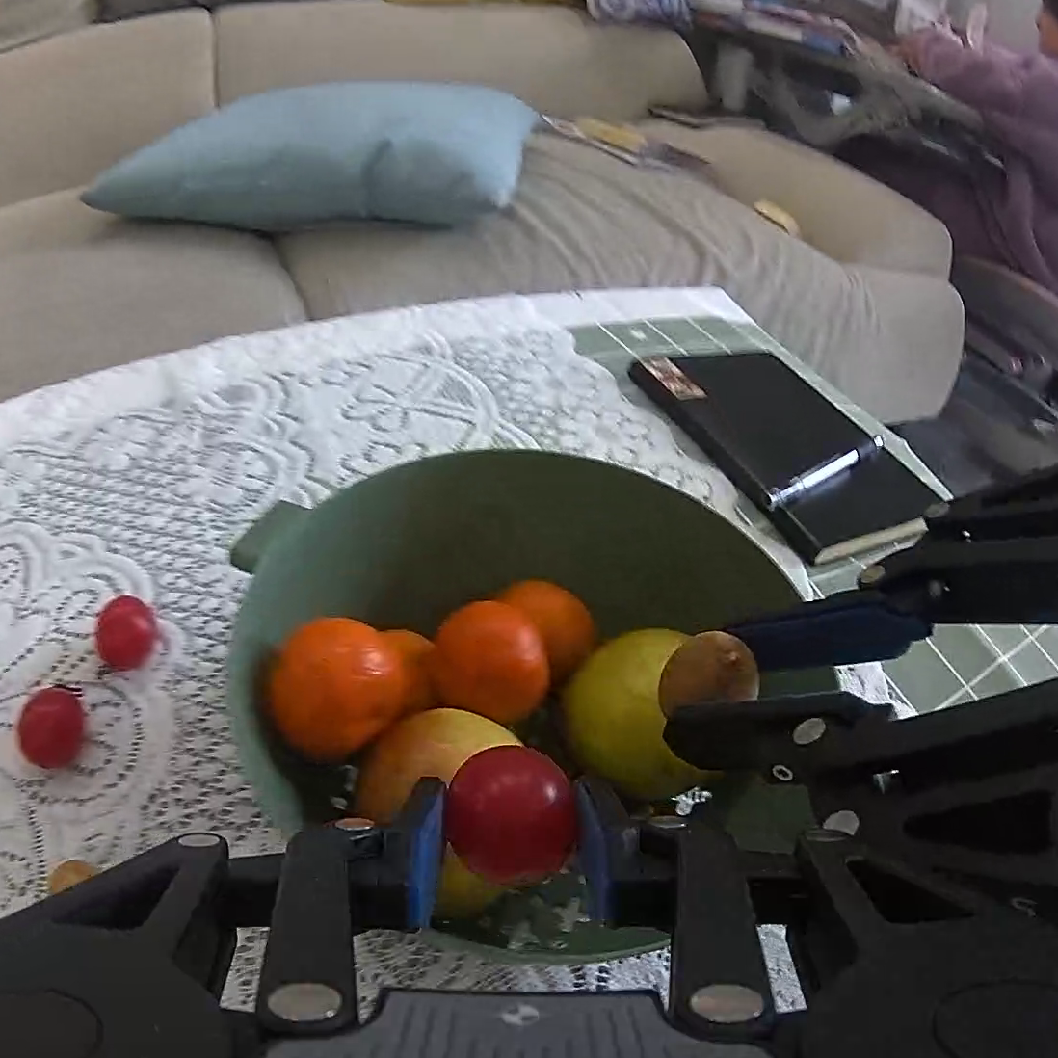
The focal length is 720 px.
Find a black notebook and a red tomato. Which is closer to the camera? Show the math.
Black notebook: pixel (816, 472), depth: about 41.2 cm
Red tomato: pixel (512, 824), depth: about 14.1 cm
Comparison: 14.1 < 41.2
Answer: red tomato
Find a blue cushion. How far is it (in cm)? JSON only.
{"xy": [286, 159], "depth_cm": 56.2}
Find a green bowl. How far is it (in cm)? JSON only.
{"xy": [426, 538], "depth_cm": 28.2}
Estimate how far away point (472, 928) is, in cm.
23.1
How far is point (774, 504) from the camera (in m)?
0.392
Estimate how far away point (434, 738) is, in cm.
22.0
